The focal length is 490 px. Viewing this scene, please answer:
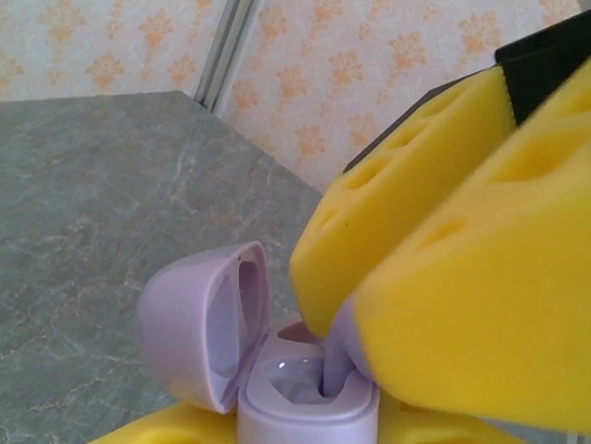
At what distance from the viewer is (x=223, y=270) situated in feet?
0.239

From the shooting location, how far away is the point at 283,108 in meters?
0.780

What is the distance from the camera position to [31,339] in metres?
0.342

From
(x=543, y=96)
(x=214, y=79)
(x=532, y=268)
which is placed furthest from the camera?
(x=214, y=79)

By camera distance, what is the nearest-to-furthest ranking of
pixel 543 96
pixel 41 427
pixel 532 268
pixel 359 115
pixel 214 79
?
pixel 532 268, pixel 543 96, pixel 41 427, pixel 359 115, pixel 214 79

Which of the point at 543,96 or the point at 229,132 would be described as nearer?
the point at 543,96

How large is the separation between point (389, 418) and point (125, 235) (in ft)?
1.427

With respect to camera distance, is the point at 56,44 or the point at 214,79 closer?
the point at 56,44

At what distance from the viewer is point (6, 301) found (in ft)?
1.175

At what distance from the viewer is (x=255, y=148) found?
74.1 centimetres

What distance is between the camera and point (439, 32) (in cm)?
62.8

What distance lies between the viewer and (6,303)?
35.7 centimetres

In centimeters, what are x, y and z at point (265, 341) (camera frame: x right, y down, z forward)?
(-0.5, 2.0, 8.2)

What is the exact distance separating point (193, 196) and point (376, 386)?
1.708 feet

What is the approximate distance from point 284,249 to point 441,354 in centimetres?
50.4

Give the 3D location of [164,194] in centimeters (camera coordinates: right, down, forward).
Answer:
(-14.7, -3.1, 54.9)

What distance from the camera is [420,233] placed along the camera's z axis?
61mm

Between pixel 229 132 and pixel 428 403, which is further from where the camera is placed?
pixel 229 132

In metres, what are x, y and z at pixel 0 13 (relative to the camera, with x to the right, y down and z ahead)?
(-0.305, -0.216, 0.507)

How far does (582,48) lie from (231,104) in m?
0.769

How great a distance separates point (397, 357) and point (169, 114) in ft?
2.303

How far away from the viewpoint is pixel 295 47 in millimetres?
741

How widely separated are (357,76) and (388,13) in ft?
0.304
